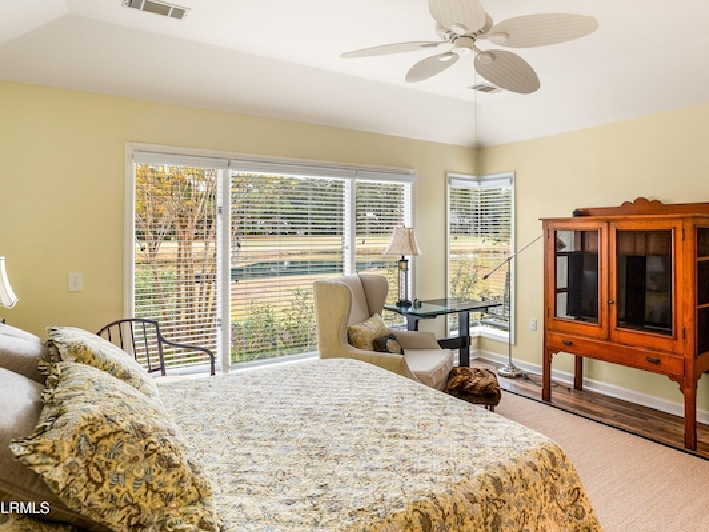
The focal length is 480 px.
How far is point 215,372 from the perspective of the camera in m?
3.73

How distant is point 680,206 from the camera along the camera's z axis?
3622 millimetres

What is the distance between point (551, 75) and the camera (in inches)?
147

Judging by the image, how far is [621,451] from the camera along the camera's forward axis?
3.09 meters

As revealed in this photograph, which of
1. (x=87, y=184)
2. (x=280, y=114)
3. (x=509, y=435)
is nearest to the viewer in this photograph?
(x=509, y=435)

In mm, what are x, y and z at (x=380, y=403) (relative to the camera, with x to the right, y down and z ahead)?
(114, 593, 2055)

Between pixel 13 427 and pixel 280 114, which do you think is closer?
pixel 13 427

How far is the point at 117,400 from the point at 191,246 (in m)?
2.66

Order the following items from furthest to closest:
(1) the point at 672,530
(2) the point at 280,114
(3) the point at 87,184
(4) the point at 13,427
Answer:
1. (2) the point at 280,114
2. (3) the point at 87,184
3. (1) the point at 672,530
4. (4) the point at 13,427

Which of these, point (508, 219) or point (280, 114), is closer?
point (280, 114)

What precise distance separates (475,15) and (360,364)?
73.0 inches

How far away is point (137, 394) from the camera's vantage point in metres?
1.44

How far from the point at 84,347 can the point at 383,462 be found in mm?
1081

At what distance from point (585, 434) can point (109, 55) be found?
413 centimetres

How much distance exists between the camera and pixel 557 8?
2612 mm

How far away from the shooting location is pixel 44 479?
3.22ft

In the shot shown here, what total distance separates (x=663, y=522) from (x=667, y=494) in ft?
1.04

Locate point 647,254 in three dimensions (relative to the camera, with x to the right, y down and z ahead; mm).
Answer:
(2179, -89, 3447)

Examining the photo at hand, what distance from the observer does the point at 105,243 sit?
11.3ft

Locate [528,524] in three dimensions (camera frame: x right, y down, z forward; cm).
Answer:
(55, 81, 148)

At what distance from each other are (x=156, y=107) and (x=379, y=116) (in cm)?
191

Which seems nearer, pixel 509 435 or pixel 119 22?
pixel 509 435

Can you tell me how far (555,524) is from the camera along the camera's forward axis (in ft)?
5.11
